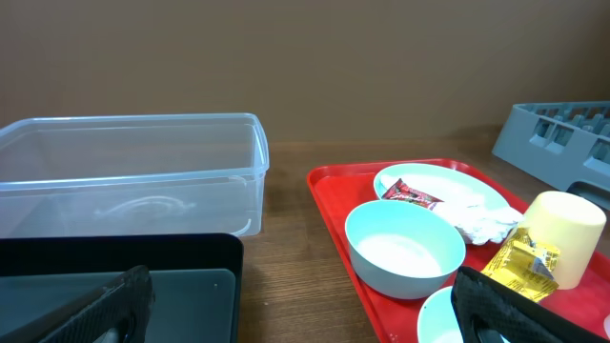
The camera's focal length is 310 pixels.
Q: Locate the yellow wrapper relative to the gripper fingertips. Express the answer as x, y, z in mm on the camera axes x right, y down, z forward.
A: (218, 59, 212)
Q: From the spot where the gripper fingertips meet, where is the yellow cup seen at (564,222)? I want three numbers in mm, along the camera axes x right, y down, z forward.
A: (256, 15, 205)
